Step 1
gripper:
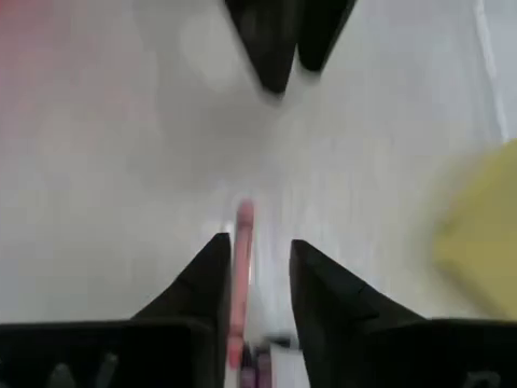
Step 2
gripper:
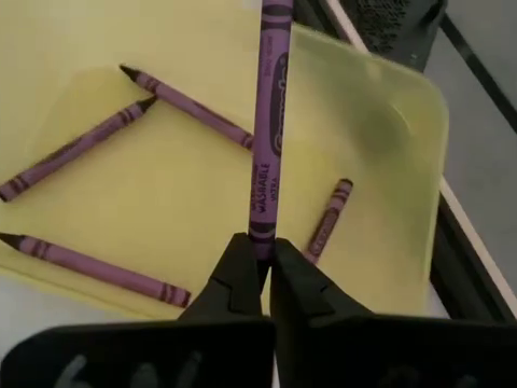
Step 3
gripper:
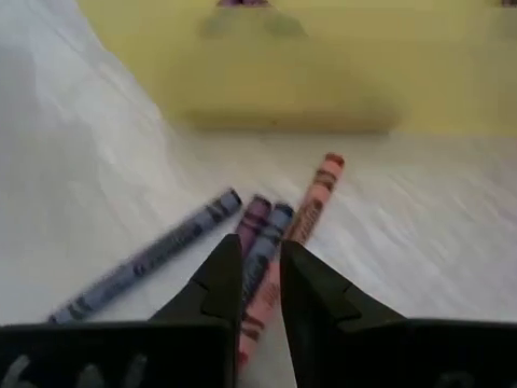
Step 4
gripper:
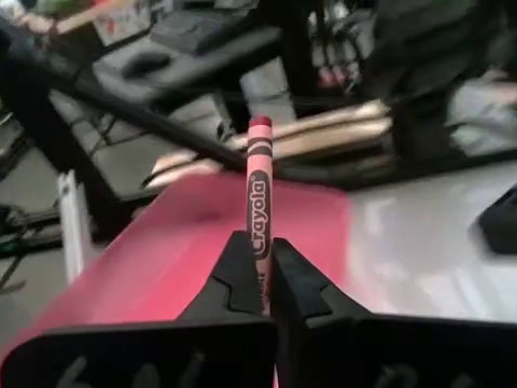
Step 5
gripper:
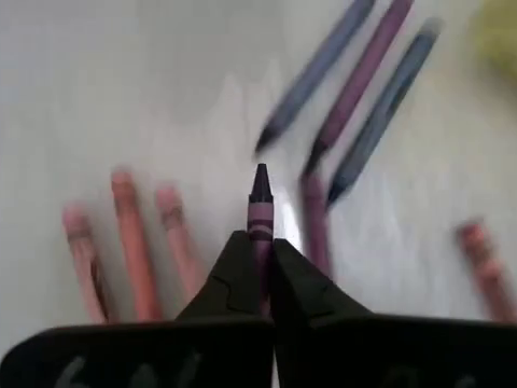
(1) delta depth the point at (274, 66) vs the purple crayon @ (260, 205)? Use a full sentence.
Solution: Taking the purple crayon @ (260, 205) as the reference, the point at (274, 66) is farther away by 2.8 in.
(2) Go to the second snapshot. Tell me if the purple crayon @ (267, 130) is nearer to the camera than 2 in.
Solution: No.
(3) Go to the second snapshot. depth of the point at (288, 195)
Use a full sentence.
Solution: The camera sees the point at (288, 195) at a depth of 8.3 in.
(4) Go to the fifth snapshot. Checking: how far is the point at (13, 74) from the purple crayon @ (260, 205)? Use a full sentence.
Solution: The straight-line distance between the point at (13, 74) and the purple crayon @ (260, 205) is 5.7 in.
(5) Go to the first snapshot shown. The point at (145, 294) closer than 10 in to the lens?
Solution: Yes.
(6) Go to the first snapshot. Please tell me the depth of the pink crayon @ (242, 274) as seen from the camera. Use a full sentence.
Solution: The range from the camera to the pink crayon @ (242, 274) is 9.1 in.
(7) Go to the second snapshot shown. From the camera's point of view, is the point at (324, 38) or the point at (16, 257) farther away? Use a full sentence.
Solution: Of the pair the point at (16, 257) and the point at (324, 38), the one farther out is the point at (324, 38).
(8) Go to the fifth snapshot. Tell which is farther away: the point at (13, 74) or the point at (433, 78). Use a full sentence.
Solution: Between the point at (13, 74) and the point at (433, 78), the object deeper in the scene is the point at (433, 78).
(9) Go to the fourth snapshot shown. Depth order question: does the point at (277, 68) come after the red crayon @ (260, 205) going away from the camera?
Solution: Yes.
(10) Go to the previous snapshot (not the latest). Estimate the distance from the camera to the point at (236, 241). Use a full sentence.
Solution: Looking through the camera, the point at (236, 241) is about 3.9 in away.
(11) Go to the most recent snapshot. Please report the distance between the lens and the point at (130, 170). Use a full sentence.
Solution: The camera sees the point at (130, 170) at a depth of 6.3 in.
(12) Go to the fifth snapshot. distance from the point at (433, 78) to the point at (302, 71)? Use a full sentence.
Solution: The point at (433, 78) and the point at (302, 71) are 2.7 in apart.
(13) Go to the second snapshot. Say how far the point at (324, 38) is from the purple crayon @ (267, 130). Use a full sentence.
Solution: The actual distance between the point at (324, 38) and the purple crayon @ (267, 130) is close to 6.3 in.
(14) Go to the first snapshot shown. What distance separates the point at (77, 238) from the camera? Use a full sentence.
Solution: The distance between the lens and the point at (77, 238) is 8.2 in.
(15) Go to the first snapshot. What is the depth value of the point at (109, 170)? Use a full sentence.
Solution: Relative to the camera, the point at (109, 170) sits at a depth of 8.7 in.
